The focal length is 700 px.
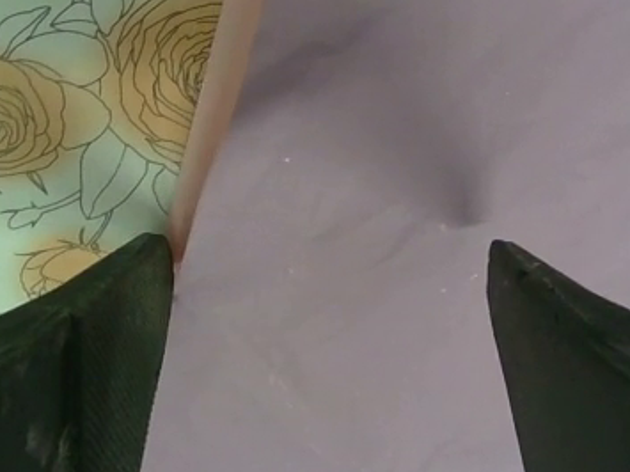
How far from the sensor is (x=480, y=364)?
193 millimetres

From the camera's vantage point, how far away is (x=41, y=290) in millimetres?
156

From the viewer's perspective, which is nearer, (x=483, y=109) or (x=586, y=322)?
(x=586, y=322)

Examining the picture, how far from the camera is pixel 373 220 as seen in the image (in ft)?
0.512

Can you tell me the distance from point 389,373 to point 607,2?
107 millimetres

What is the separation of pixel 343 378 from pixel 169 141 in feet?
0.276

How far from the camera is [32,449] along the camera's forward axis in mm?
87

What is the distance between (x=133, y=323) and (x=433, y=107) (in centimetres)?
7.1

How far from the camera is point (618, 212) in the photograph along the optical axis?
0.164 meters

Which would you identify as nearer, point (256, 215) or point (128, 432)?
point (128, 432)

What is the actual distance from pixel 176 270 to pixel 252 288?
18 millimetres

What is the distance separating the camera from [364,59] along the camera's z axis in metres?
0.131

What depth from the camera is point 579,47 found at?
135 millimetres

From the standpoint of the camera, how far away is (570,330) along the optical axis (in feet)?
0.322

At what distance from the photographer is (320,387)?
18.8 centimetres

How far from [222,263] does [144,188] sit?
0.026 metres

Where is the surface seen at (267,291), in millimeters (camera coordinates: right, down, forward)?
(-11, 13, 164)

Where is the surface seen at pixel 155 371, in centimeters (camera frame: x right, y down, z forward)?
(-3.2, 2.7, 14.3)

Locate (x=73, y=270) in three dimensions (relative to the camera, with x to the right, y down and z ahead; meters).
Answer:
(-0.053, 0.007, 0.154)

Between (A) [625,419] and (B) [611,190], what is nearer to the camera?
(A) [625,419]

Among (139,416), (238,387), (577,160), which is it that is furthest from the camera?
(238,387)

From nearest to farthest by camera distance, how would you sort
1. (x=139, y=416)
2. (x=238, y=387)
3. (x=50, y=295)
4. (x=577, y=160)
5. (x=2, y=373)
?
1. (x=2, y=373)
2. (x=50, y=295)
3. (x=139, y=416)
4. (x=577, y=160)
5. (x=238, y=387)

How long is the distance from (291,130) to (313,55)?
0.054 feet
